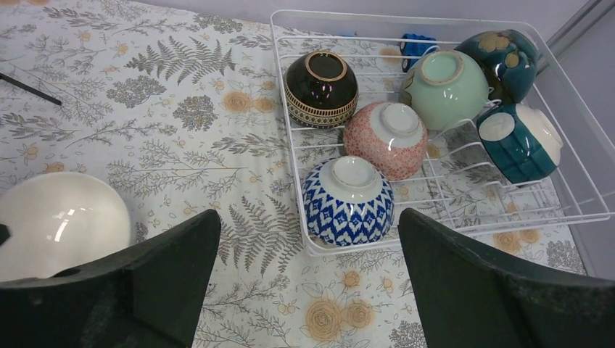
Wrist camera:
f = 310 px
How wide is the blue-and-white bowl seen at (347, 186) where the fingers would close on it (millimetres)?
Just about 96 millimetres.

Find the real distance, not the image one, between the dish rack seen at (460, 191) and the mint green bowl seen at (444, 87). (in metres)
roughly 0.155 metres

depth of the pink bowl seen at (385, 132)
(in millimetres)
About 381 millimetres from the camera.

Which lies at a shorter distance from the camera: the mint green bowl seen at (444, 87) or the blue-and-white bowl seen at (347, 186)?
That's the blue-and-white bowl.

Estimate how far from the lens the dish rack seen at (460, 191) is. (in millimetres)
455 millimetres or so.

